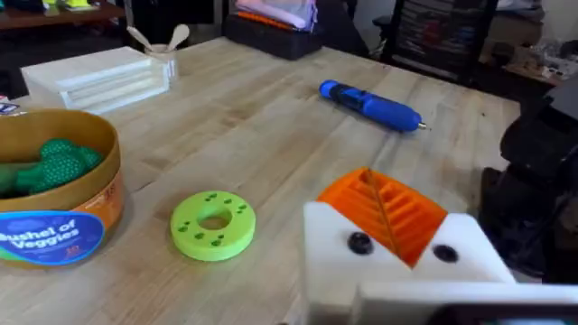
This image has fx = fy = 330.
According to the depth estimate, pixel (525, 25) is one hundred sixty-eight centimetres from the camera.
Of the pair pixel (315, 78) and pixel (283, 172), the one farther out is pixel (315, 78).
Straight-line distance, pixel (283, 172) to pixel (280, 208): seven centimetres.
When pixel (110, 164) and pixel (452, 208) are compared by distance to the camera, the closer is pixel (110, 164).
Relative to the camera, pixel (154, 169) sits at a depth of forty-three centimetres.
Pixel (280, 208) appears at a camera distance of forty centimetres.
